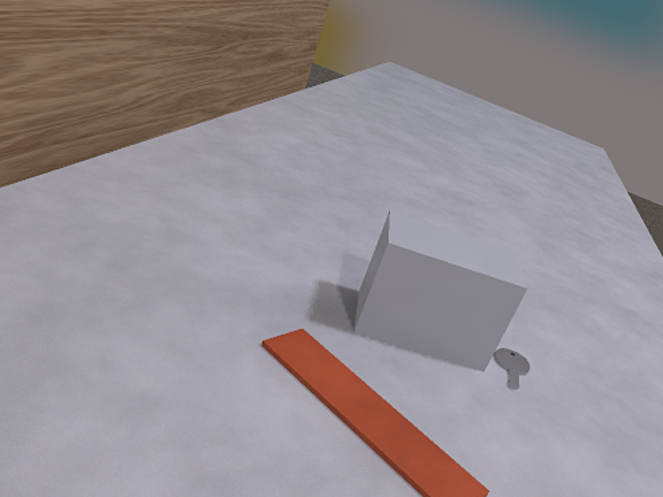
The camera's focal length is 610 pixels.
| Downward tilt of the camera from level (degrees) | 25° |
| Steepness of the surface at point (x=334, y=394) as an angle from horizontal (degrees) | 1° |
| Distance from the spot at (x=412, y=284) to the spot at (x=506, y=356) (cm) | 10.7 cm |
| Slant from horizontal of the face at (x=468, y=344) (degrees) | 90° |
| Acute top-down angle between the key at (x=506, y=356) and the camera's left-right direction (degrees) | 84° |
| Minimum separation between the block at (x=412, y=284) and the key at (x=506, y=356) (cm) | 1.2 cm |
